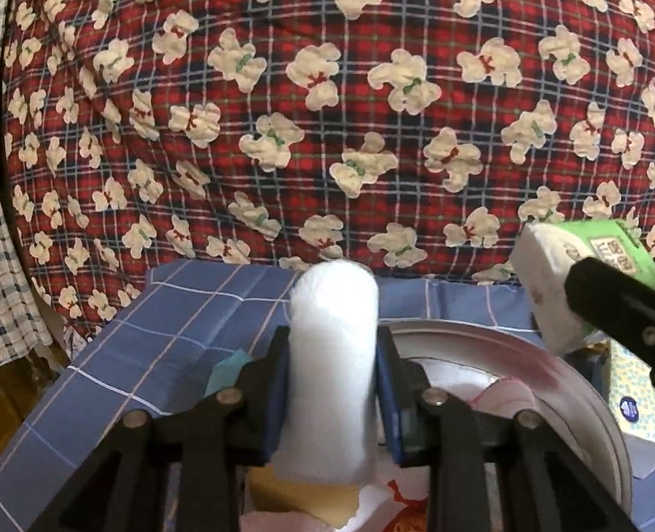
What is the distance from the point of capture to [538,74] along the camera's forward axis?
0.249 m

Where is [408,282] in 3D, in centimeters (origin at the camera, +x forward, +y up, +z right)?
(41.9, -2.3, 10.9)

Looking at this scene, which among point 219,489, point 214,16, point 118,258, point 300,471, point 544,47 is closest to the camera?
point 219,489

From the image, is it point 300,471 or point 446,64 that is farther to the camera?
point 446,64

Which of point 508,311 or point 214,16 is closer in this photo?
point 214,16

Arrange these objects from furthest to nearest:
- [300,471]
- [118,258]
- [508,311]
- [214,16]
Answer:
[118,258]
[508,311]
[214,16]
[300,471]

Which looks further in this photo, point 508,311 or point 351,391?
point 508,311

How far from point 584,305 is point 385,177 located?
0.296 meters

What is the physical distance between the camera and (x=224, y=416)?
71 millimetres

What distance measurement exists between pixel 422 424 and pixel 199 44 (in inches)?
16.33

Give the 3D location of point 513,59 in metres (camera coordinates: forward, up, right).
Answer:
(0.249, 0.225, 0.202)

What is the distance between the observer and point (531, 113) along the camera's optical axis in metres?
0.276

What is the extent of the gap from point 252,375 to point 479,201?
346 millimetres

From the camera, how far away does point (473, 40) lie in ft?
0.817

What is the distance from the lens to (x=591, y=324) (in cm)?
7.5

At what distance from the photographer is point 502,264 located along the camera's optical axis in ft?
1.284

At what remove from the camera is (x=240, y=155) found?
13.98 inches

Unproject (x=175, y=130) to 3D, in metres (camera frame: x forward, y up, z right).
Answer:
(0.345, 0.170, -0.193)

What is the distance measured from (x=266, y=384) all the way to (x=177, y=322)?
0.299 meters

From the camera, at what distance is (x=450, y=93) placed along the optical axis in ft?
0.927

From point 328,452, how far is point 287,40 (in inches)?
14.26

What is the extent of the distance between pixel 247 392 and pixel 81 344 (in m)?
0.851

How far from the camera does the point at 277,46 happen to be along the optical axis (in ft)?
0.937
